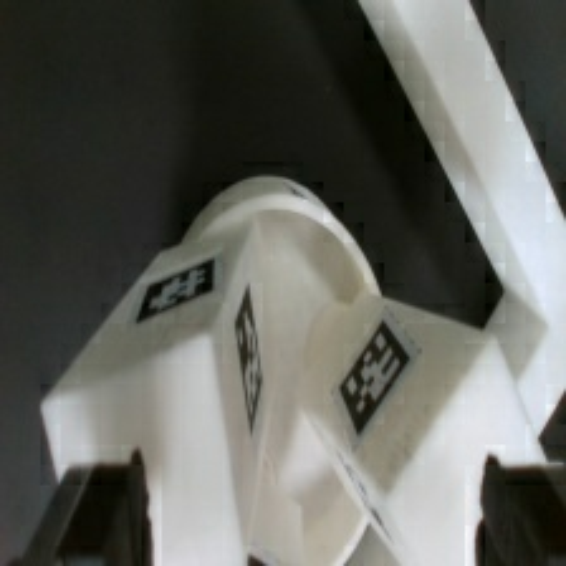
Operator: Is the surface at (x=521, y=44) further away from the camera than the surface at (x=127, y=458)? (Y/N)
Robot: Y
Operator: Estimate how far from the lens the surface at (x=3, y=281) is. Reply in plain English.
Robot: Approximately 16.5 centimeters.
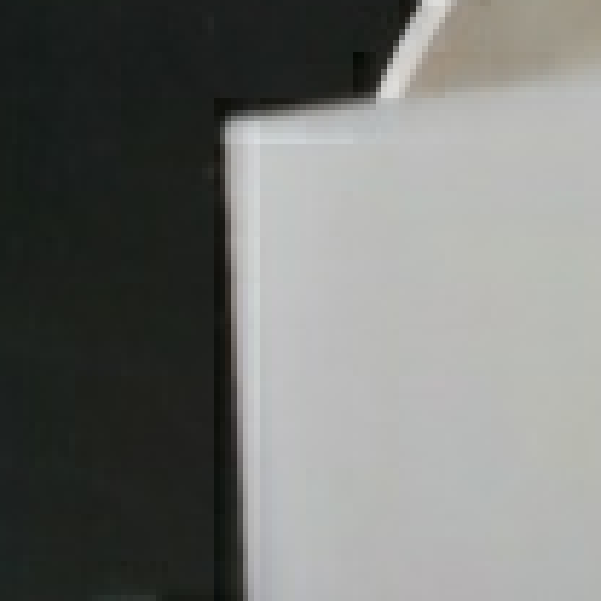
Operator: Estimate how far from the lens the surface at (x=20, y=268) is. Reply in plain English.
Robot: Approximately 18.0 centimeters.
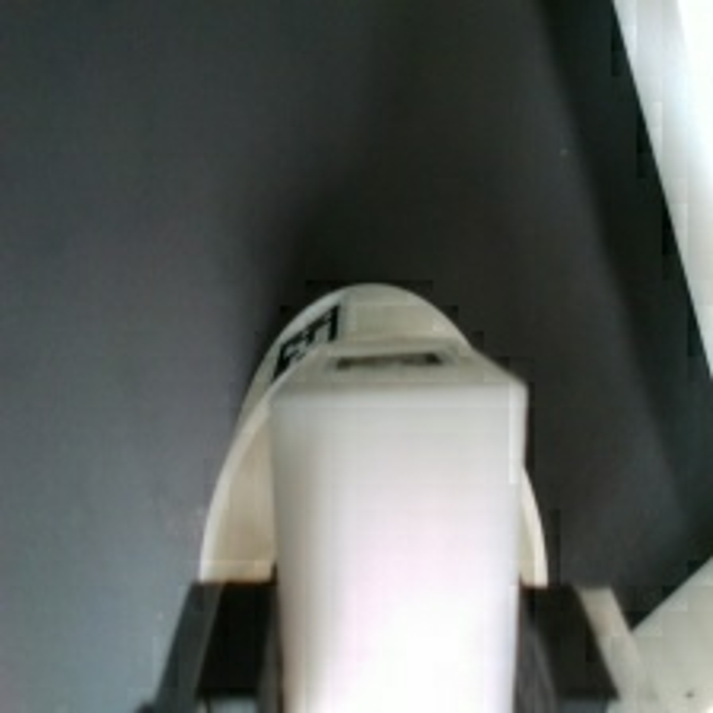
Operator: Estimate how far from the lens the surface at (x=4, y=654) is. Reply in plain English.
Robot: Approximately 18.5 centimeters.
